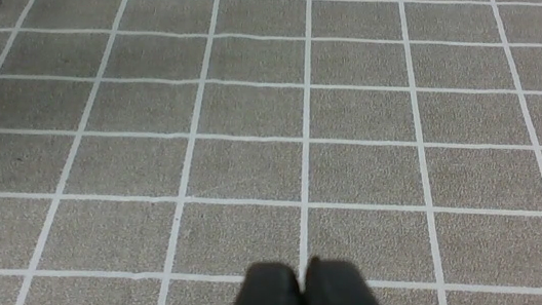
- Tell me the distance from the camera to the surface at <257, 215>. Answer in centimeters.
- 35.8 centimetres
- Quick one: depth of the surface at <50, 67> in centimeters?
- 44.1 centimetres
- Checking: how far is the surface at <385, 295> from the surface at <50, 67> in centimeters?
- 20.5 centimetres
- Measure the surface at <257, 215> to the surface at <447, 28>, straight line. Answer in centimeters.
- 16.4 centimetres
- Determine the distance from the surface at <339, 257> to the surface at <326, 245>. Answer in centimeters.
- 0.8 centimetres
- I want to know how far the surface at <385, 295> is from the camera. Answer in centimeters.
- 32.5 centimetres
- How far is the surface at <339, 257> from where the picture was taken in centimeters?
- 34.0 centimetres
